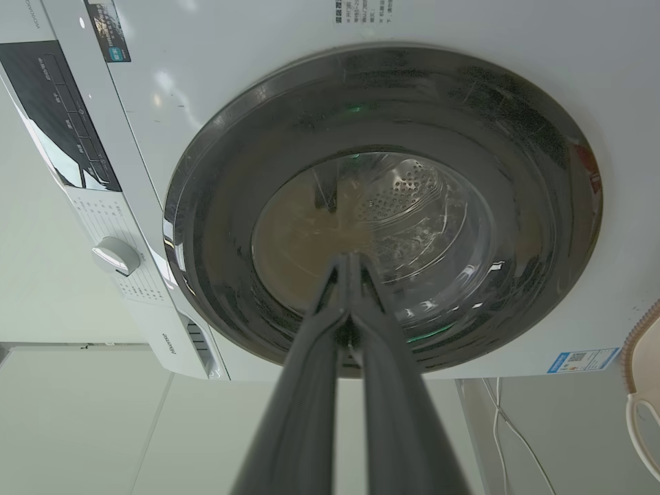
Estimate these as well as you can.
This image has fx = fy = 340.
point (452, 298) camera distance: 19.3 in
point (554, 275) z-depth: 16.0 in
point (194, 252) distance to camera: 16.0 in
point (460, 25) depth value: 10.9 in
point (516, 209) distance from viewpoint: 14.2 in
